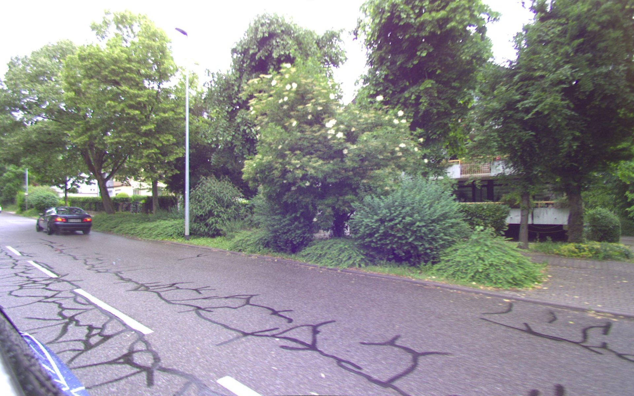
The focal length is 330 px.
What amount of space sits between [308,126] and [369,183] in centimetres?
236

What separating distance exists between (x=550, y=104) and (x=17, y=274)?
1308cm

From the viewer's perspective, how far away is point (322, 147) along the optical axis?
878 centimetres

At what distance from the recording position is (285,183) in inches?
347

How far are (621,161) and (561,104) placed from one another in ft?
18.6

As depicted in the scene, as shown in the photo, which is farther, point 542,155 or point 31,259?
point 542,155

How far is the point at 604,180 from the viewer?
11.4 meters

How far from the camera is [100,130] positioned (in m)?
16.2

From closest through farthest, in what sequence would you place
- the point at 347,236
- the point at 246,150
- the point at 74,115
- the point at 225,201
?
the point at 347,236 < the point at 225,201 < the point at 246,150 < the point at 74,115

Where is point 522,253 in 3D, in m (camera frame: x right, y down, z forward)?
(4.27, 1.11, 6.67)

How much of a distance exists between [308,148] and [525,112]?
607 centimetres

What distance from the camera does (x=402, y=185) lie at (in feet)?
26.9

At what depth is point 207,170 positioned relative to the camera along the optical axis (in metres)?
21.3

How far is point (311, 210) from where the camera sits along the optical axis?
9.96 metres

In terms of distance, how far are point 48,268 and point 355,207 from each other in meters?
7.21

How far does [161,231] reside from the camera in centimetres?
1488

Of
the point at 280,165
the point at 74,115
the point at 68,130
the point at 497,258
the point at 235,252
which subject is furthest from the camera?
the point at 68,130

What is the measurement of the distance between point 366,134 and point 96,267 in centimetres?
714

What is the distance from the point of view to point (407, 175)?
26.1ft

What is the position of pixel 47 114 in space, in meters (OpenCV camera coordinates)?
(-15.54, -4.71, 19.31)

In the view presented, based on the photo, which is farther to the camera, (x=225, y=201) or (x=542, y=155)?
(x=225, y=201)

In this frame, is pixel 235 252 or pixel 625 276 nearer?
pixel 625 276

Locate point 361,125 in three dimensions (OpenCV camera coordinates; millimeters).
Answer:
(1286, -1819, 8585)
